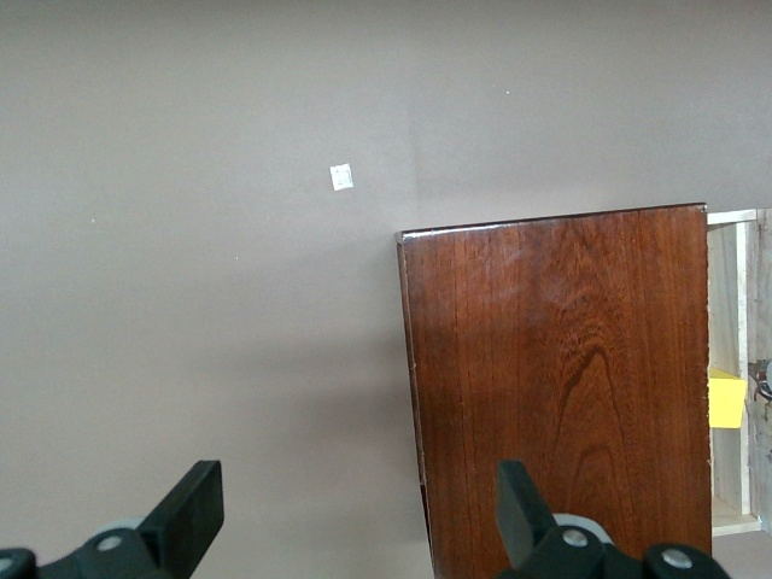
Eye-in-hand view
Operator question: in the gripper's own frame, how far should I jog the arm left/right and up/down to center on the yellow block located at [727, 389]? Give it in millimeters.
Right by 338 millimeters, down by 54 millimeters
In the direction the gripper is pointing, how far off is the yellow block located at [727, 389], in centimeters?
Roughly 28.2 centimeters
